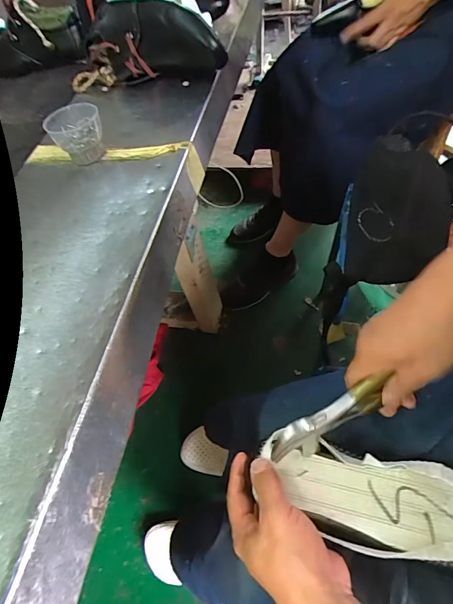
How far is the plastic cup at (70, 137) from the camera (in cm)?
45.7
